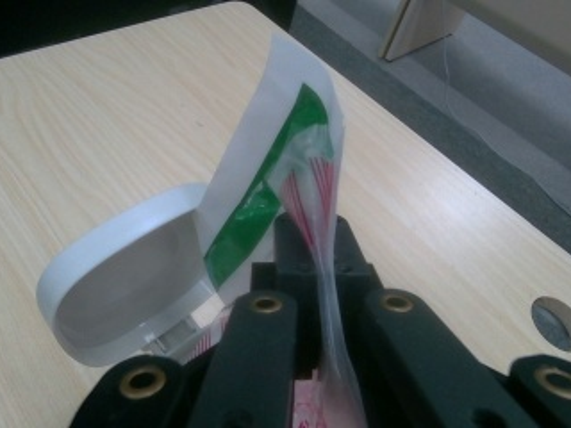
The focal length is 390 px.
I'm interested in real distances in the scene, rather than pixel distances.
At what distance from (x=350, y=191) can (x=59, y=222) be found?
0.844 feet

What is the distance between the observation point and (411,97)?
1503 millimetres

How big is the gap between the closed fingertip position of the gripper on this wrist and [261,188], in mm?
19

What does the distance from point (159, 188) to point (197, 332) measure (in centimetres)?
19.4

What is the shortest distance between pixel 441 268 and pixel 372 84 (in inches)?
50.64

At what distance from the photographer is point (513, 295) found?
1.144 ft

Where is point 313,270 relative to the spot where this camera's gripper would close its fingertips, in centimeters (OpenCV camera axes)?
(0.1, 0.6, -2.9)

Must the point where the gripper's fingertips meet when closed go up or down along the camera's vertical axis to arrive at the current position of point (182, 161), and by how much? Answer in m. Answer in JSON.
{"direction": "up", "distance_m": 0.056}

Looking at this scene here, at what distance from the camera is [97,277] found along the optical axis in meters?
0.114

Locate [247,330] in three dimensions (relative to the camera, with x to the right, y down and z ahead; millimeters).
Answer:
(-6, 19, 63)

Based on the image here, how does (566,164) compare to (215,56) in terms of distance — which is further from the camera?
(566,164)

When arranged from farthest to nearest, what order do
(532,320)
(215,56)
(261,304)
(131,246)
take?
(215,56) → (532,320) → (131,246) → (261,304)

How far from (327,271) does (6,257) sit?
0.292 metres

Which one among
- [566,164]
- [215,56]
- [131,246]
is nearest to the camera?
[131,246]

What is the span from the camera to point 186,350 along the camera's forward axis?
0.170 metres

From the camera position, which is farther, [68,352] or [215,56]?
[215,56]

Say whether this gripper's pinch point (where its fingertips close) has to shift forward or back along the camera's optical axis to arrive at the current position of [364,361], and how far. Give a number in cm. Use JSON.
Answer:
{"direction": "back", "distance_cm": 4.3}

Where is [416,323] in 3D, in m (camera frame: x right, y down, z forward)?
(0.022, 0.018, 0.065)

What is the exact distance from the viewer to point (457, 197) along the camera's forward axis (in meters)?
0.404

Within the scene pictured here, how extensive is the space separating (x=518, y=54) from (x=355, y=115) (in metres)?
1.847

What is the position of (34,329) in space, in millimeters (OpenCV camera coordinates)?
(-171, 78, 256)

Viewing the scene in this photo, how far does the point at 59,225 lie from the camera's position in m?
0.301

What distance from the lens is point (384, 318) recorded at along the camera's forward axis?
0.066m

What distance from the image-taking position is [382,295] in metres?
0.073

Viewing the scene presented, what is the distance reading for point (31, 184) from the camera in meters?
0.315

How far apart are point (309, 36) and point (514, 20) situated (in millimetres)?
730

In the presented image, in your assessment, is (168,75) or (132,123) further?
(168,75)
